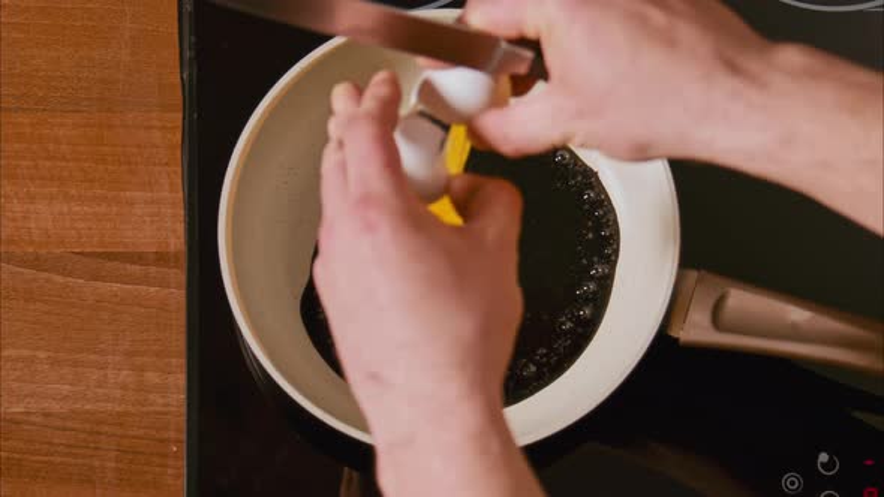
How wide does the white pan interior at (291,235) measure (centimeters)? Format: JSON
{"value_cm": 25.0}
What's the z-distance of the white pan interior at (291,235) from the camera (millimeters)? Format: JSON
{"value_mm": 782}
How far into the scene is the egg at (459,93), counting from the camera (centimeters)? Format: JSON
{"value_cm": 66.8}
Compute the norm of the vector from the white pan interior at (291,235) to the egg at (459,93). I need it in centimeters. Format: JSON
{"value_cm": 16.4}
